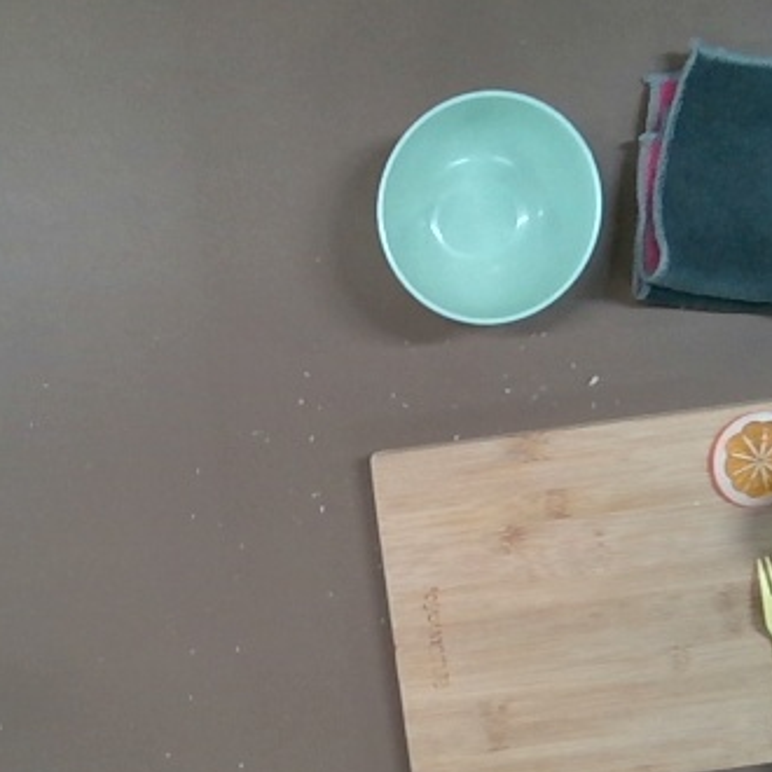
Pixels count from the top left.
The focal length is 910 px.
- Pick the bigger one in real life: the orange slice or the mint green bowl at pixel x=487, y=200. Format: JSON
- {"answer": "mint green bowl"}
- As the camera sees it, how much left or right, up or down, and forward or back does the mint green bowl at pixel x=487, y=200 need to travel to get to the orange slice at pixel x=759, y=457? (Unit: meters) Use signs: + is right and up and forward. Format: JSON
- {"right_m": 0.167, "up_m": -0.145, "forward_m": 0.026}
